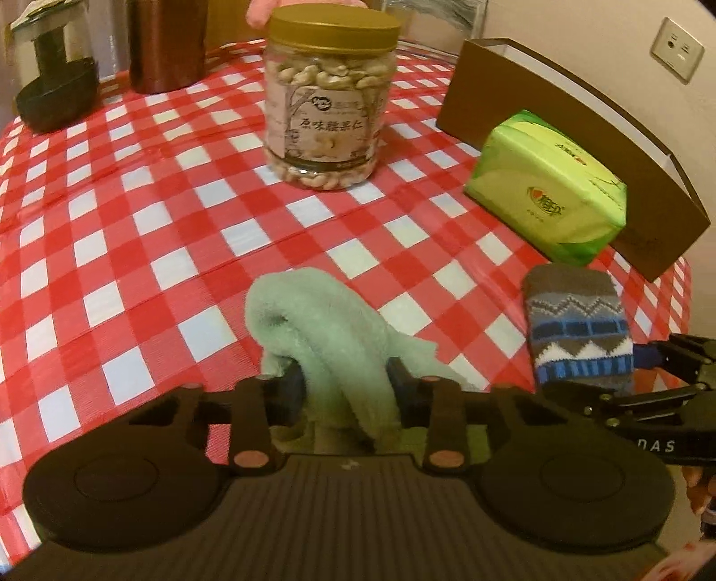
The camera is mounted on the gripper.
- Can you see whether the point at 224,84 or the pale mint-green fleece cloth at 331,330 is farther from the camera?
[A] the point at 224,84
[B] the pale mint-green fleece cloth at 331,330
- A
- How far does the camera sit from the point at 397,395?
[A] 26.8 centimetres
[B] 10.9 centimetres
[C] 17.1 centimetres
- B
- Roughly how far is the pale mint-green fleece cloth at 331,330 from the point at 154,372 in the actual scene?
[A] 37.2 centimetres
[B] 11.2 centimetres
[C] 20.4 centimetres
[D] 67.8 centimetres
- B
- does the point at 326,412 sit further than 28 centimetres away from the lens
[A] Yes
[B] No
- B
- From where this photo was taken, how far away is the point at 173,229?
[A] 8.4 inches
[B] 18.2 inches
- A
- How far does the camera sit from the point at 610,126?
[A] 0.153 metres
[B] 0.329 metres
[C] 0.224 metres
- C
